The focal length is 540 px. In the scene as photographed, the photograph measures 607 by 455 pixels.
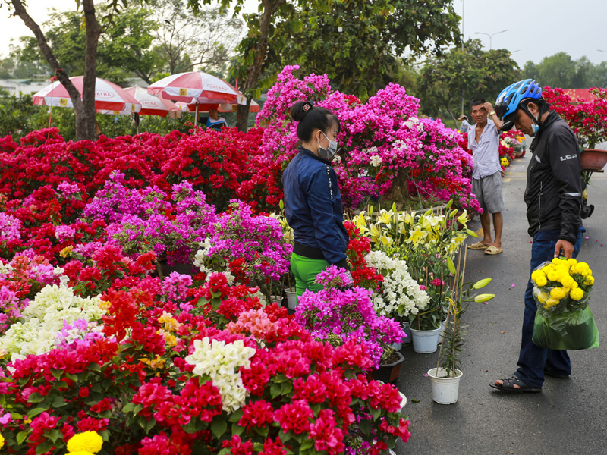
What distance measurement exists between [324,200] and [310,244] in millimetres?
358

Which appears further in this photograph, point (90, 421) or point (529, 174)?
point (529, 174)

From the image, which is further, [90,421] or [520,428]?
[520,428]

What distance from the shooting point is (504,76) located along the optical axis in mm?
37375

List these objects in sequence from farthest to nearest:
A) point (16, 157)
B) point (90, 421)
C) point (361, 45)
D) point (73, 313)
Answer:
point (361, 45) > point (16, 157) > point (73, 313) > point (90, 421)

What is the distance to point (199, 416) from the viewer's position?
1.96 metres

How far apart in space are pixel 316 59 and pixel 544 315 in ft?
51.6

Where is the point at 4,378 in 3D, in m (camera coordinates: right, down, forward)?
(-1.23, 0.62, 2.21)

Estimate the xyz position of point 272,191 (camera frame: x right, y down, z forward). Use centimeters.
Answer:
(-40, -47, 699)

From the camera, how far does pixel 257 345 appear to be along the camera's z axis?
2.29 m

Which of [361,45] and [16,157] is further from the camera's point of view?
[361,45]

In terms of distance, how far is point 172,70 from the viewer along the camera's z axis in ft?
128

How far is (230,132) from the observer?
8.95 m

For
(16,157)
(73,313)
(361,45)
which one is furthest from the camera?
(361,45)

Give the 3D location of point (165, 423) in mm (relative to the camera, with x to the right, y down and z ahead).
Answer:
(-541, 767, 2098)

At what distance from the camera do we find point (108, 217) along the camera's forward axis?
19.4 feet

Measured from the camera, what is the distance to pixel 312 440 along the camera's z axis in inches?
73.5

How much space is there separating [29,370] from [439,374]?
2.91m

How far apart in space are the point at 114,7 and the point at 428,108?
33917 mm

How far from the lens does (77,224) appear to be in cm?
509

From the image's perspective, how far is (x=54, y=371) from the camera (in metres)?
2.06

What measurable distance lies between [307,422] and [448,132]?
6117 mm

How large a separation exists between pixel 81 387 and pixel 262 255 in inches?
96.3
